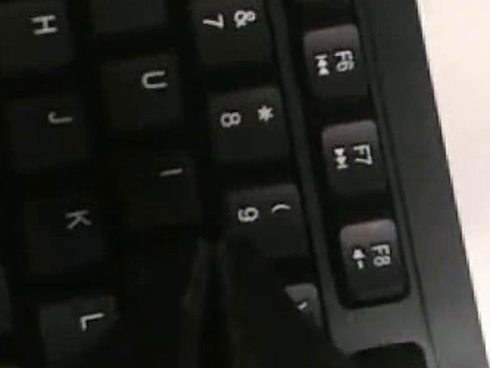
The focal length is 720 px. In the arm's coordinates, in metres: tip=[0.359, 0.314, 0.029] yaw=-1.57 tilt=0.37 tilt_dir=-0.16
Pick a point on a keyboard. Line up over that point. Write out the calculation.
Keyboard: pixel (28, 22)
Where the gripper would land: (201, 300)
Offset right in the picture ≈ -0.034 m
Offset up in the picture ≈ 0.053 m
Picture right, in the arm's axes = (cos(yaw), sin(yaw)) = (cos(-1.57), sin(-1.57)) = (0.001, -1.000)
Picture up, in the arm's axes = (-sin(yaw), cos(yaw)) = (1.000, 0.001)
Move = offset right * picture right + offset up * picture up = -0.034 * (0.001, -1.000) + 0.053 * (1.000, 0.001) = (0.053, 0.034) m
Target = tip + move = (0.359, 0.314) + (0.053, 0.034) = (0.412, 0.348) m
Distance to move = sqrt(0.053^2 + 0.034^2) = 0.063 m
Lined up before moving (within 0.02 m)? 0.063 >= 0.02, so no
